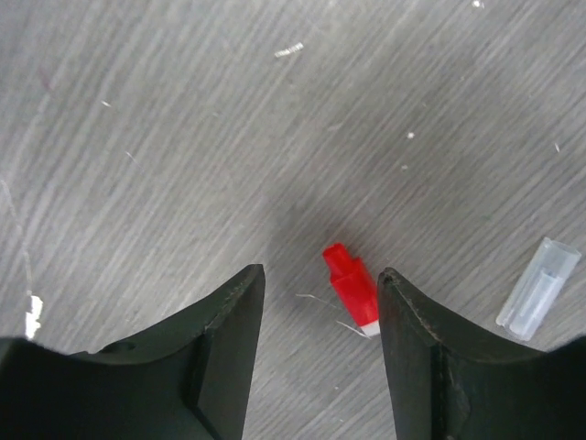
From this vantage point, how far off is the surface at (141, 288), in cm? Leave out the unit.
17.8

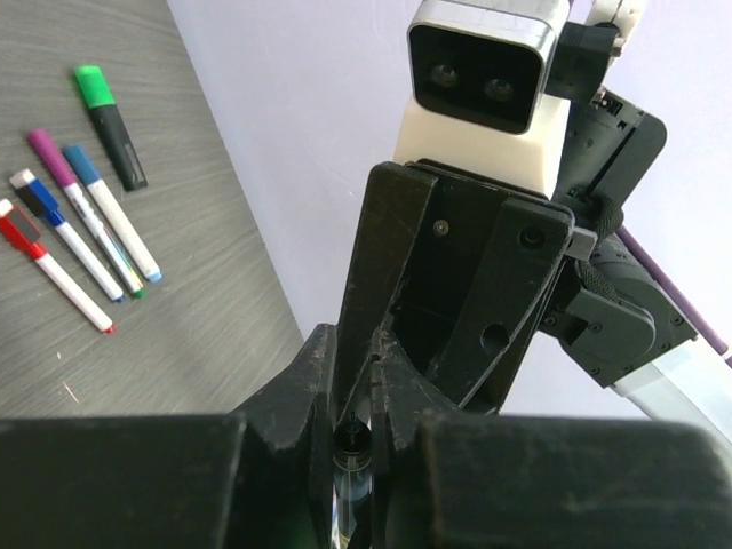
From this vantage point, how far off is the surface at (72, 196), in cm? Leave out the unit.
35.7

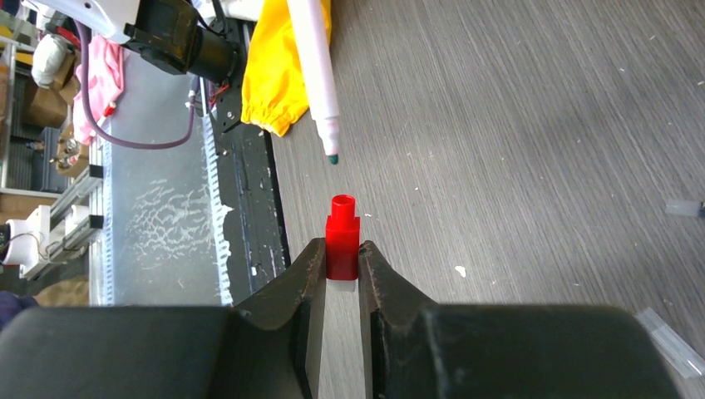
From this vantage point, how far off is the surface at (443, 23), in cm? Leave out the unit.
33.5

